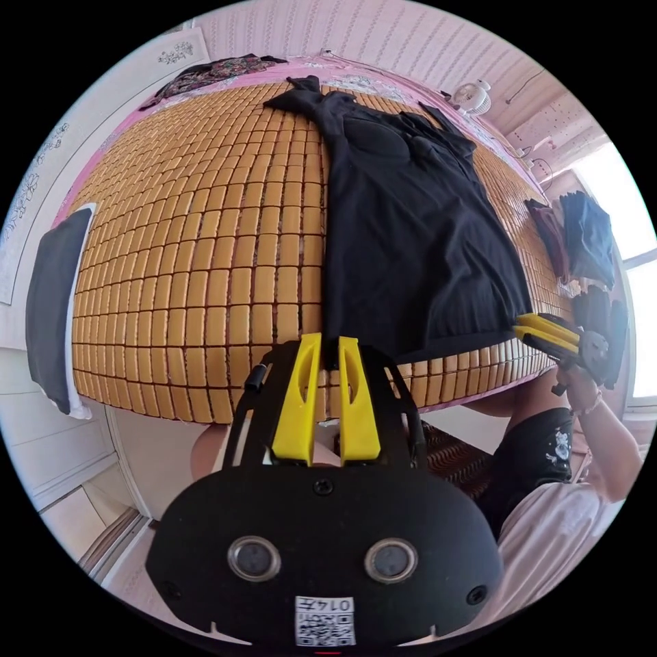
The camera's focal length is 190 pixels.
[request] Between the point at (437, 452) and the point at (500, 326), what's closest to the camera?
[reply] the point at (500, 326)
[request] Of the point at (274, 402) and the point at (352, 225), which one is farther from the camera?
[reply] the point at (352, 225)
[request] Tell me how far into the scene the point at (279, 432) sits, measured from the camera. Answer in millimeters.
[reply] approximately 65mm
[request] The point at (203, 222) from the point at (211, 378), distance (millimeters)?
[reply] approximately 175mm
[request] Looking at this photo, what's the depth of the point at (203, 222) (millimeters)?
[reply] approximately 170mm
[request] What distance separates the point at (274, 402) from the point at (500, 326) (millimeters)?
[reply] approximately 318mm
